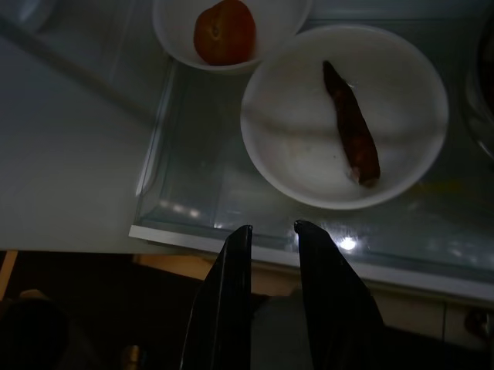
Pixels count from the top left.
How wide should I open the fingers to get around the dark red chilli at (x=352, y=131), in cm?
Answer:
2.2cm
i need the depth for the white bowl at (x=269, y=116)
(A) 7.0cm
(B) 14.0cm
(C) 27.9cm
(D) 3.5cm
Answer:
(C)
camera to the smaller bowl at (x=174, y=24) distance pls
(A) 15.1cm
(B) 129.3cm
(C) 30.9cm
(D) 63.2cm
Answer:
(C)
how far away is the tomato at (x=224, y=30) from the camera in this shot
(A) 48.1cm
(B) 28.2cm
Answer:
(B)
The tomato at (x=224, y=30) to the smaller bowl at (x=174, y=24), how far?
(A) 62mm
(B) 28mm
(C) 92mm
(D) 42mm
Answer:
(A)
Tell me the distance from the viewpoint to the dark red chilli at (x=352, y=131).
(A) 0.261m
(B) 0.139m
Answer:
(A)
